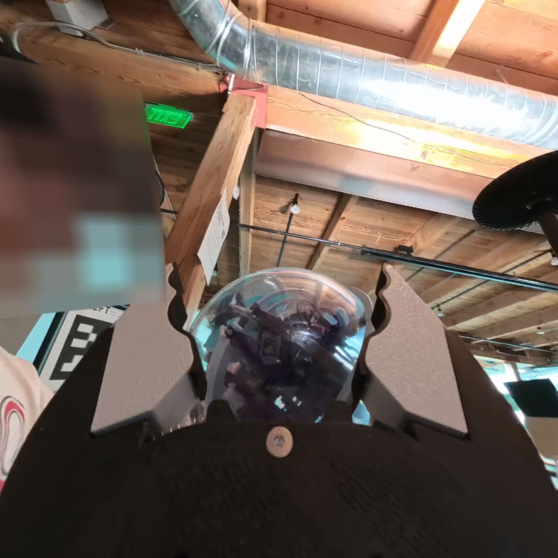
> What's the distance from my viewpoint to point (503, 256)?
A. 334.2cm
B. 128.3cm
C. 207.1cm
A.
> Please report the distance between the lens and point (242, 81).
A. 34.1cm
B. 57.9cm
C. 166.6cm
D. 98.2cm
C.
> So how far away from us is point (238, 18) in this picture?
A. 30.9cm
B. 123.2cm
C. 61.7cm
B.
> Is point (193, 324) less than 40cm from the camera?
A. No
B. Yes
B.
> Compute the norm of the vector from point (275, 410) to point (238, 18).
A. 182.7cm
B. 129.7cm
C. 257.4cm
A.
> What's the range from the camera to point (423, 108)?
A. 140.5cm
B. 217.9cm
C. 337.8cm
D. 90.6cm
A.
